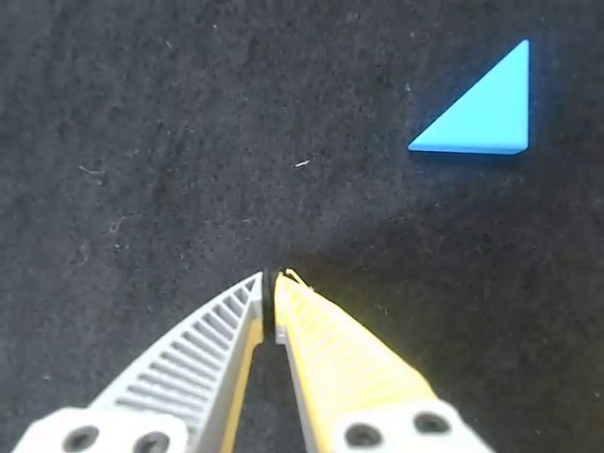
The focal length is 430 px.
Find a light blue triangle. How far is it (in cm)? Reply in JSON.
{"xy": [481, 109], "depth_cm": 12.7}
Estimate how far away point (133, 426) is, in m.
0.07
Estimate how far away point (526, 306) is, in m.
0.14
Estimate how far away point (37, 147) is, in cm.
13.4
